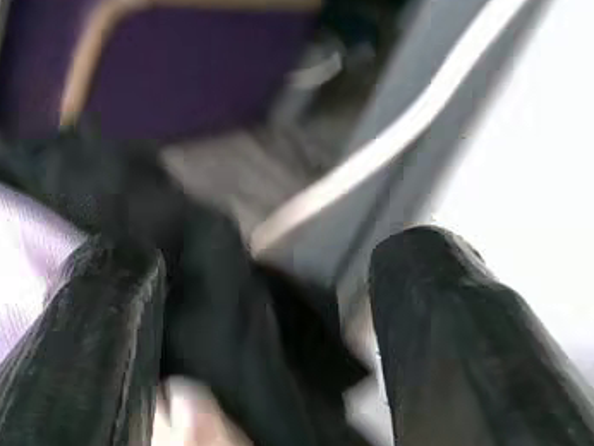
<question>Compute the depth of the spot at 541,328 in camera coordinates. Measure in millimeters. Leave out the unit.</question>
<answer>86</answer>
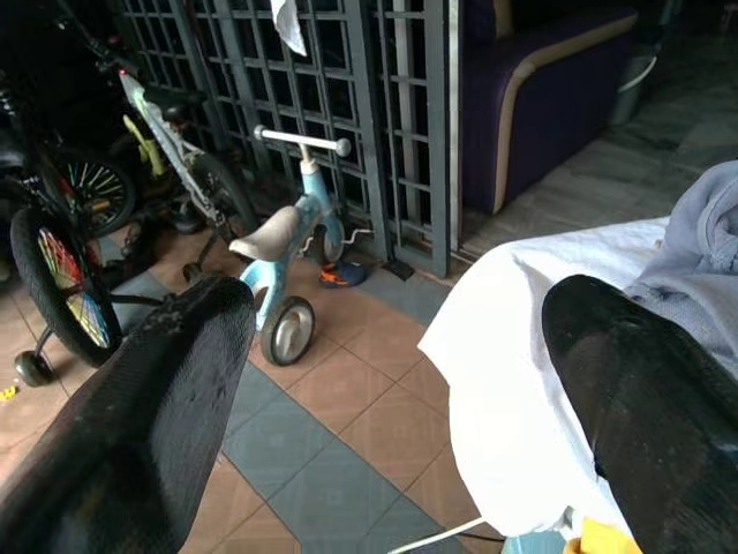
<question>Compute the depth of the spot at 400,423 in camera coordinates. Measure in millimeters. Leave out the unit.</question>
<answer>989</answer>
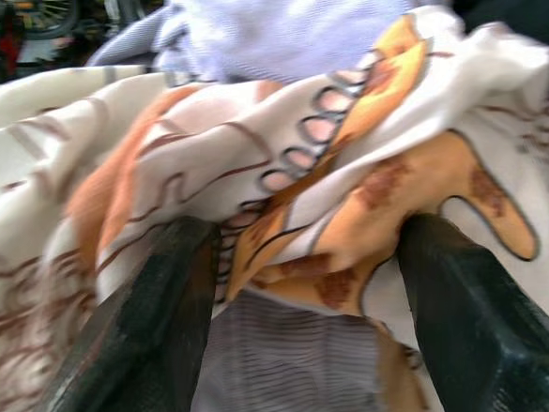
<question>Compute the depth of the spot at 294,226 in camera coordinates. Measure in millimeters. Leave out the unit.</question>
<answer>91</answer>
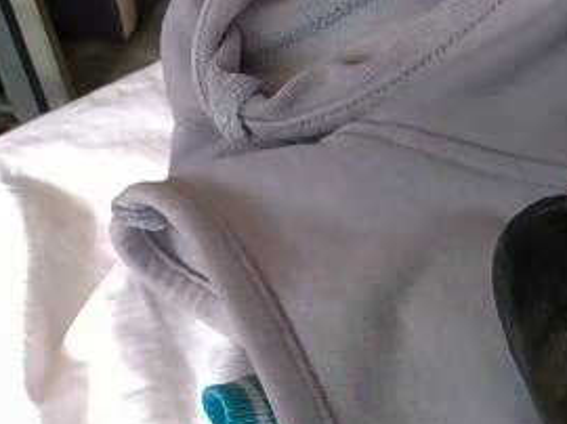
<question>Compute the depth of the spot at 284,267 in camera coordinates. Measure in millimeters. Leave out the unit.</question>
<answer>178</answer>
